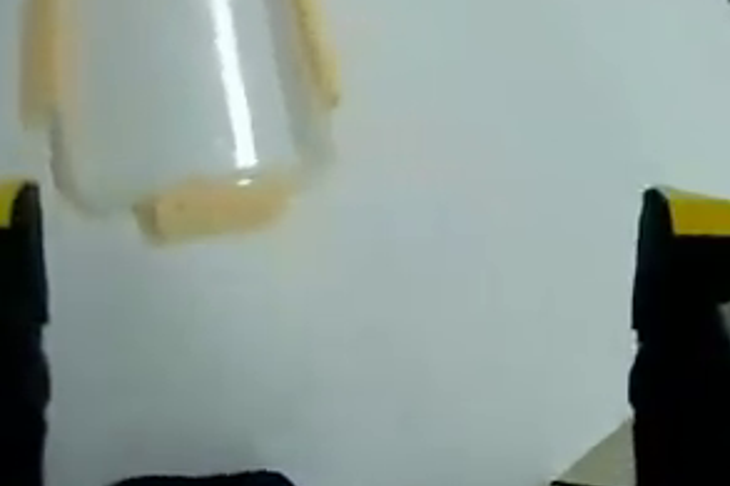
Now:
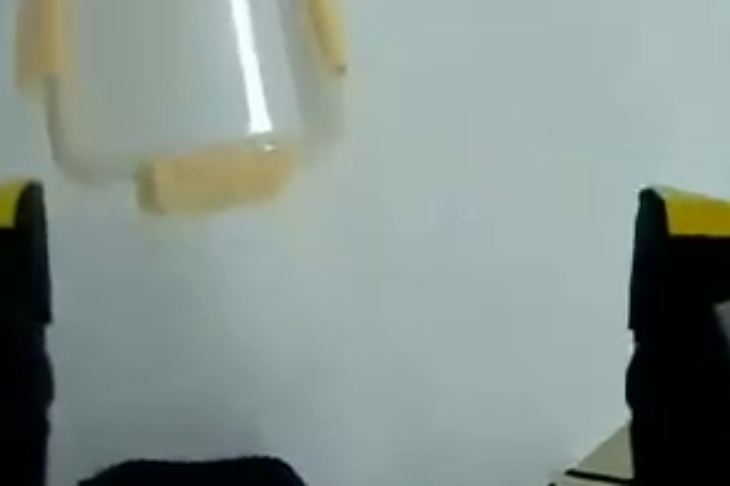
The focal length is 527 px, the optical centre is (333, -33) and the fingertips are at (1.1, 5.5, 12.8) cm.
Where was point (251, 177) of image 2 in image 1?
[248, 206]
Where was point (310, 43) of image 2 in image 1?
[303, 75]
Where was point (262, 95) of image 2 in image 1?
[251, 125]
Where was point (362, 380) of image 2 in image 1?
[356, 394]
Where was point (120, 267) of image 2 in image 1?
[122, 293]
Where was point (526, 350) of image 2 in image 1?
[517, 363]
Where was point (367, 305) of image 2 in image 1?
[361, 324]
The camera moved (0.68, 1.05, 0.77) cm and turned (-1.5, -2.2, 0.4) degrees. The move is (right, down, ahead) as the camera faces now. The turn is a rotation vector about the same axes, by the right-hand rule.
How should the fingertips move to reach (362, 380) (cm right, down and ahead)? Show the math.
In image 1: (356, 394)
Lens distortion: large, but it mostly cancels out here
Without the rotation = (356, 394) rotated by (1.5, 2.2, -0.4) degrees = (379, 372)
Shift in x = 379 − 362 = 17 px
Pixels from centre = 379 − 333 = 46 px
Depth = (focal length × move right − pixels from centre × move ahead) / shift = (527 × 0.68 − 46 × 0.77) / 17 = (358.36 − 35.42) / 17 = 322.94 / 17 = 19.0 cm
Right of the camera ≈ 1.4 cm
Down from the camera ≈ 19.3 cm
Offset = (right, down, depth) − fingertips = (1.4, 19.3, 19.0) − (1.1, 5.5, 12.8) = (0.3, 13.8, 6.2) cm
Between the fingers? no
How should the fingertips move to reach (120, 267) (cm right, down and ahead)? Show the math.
In image 1: (122, 293)
Lens distortion: too large to triangulate
Depth by eye ≈ 17.8 cm
Right of the camera ≈ -8.7 cm
Down from the camera ≈ 12.4 cm
Offset = (right, down, depth) − fingertips = (-8.7, 12.4, 17.8) − (1.1, 5.5, 12.8) = (-9.8, 6.9, 5.0) cm
Between the fingers? no
